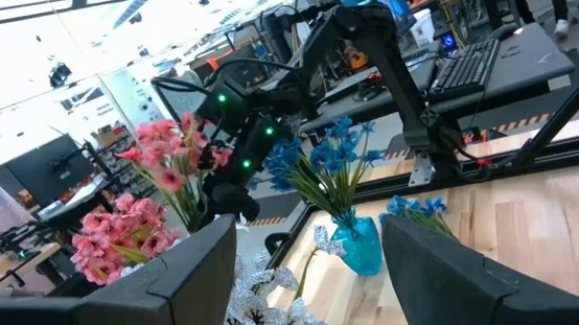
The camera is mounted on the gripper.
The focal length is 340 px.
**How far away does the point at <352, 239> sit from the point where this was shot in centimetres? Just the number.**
60.4

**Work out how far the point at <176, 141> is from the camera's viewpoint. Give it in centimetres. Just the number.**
42.8

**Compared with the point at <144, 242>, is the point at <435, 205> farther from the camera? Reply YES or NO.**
YES

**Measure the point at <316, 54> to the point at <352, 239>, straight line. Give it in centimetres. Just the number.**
32.4

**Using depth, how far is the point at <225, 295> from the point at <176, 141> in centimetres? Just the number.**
36.7

